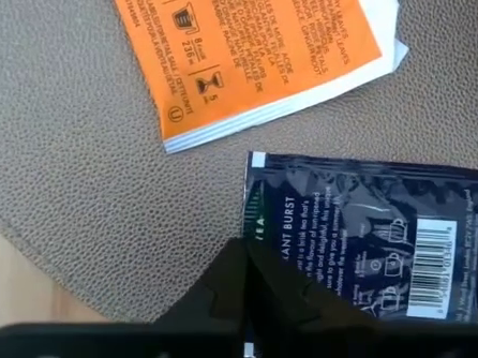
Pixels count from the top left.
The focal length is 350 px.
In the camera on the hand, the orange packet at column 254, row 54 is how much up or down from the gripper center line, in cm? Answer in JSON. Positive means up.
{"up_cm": 6.0}
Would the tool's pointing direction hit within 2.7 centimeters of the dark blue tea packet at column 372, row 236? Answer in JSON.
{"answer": false}
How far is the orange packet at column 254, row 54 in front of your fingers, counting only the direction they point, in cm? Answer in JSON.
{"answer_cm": 1.4}
